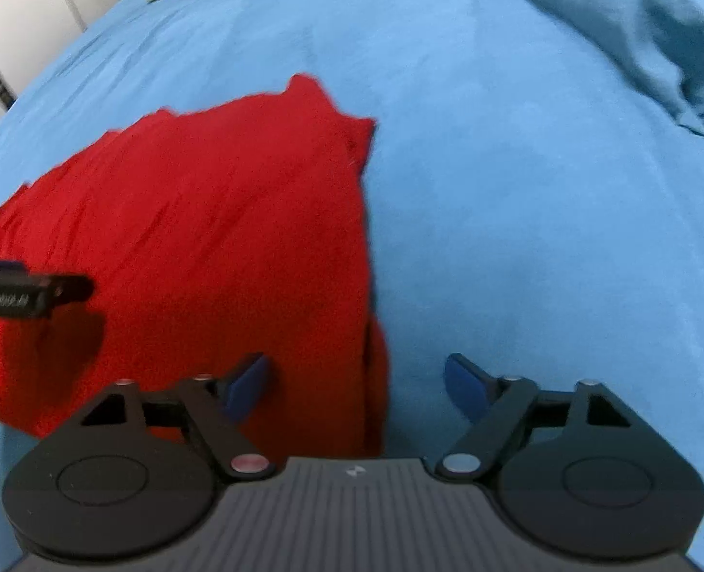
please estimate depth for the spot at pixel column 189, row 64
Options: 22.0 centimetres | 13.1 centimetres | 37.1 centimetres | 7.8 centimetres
37.1 centimetres

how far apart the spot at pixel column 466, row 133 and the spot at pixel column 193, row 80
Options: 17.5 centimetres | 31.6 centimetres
31.6 centimetres

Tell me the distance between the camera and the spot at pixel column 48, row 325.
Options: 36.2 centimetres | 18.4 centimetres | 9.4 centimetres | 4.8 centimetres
18.4 centimetres

